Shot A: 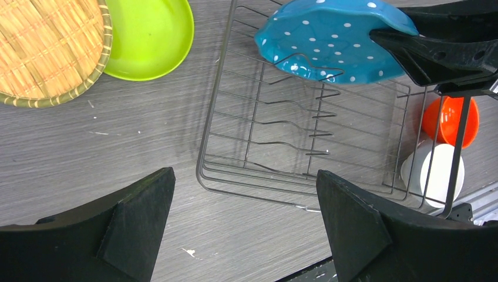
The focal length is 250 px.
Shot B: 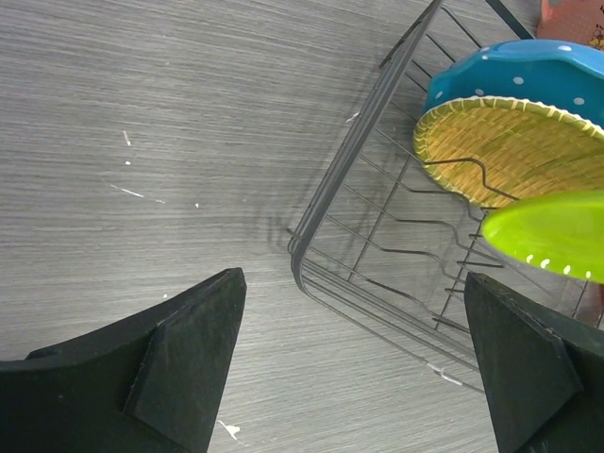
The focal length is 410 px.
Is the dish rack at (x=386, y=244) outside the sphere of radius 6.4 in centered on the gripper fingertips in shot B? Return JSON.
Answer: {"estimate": true}
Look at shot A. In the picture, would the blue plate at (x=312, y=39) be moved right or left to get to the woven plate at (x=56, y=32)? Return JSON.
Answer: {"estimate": "left"}
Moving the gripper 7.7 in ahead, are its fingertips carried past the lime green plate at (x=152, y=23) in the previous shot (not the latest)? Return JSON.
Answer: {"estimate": false}
